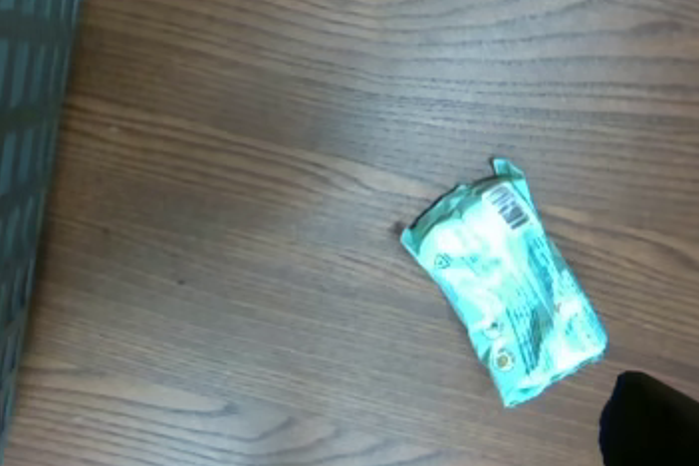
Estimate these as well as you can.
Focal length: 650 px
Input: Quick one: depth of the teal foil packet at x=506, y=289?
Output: Approximately 359 millimetres
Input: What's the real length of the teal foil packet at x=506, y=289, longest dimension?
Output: Approximately 119 millimetres
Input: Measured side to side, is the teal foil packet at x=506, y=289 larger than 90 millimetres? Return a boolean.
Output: False
